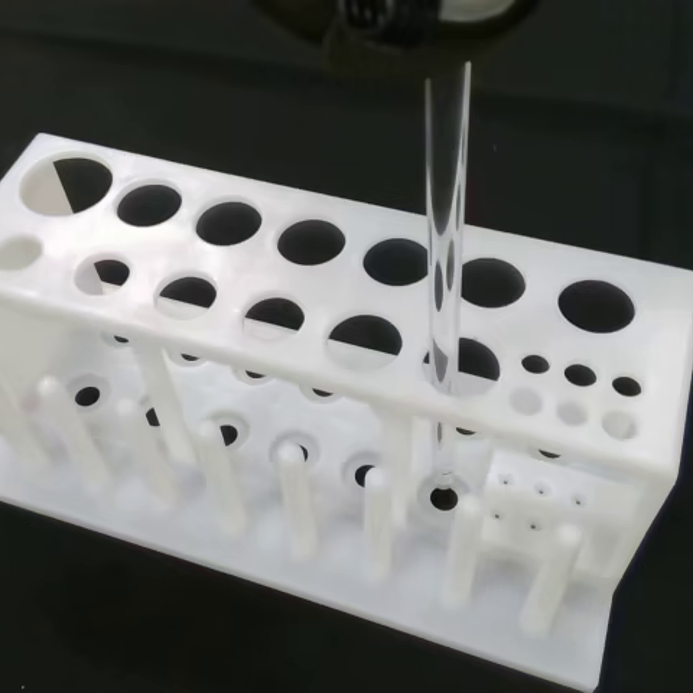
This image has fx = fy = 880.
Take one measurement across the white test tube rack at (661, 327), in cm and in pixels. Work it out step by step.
Physical size ~ 13.4 cm
Edges: (240, 576), (356, 202)
Size in the image = sqrt((356 - 240)**2 + (576 - 202)**2) = 392 px
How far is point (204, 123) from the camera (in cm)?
45.1
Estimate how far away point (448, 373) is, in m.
0.243
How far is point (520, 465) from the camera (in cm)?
30.9
